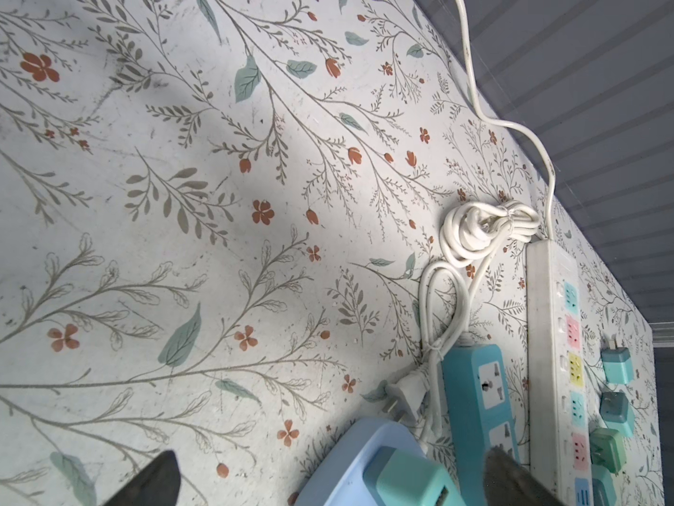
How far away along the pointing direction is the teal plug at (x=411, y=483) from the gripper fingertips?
0.045 metres
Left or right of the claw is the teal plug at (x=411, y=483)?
Right
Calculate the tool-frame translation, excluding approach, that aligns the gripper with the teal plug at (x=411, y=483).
0.043 metres to the right and 0.075 metres down
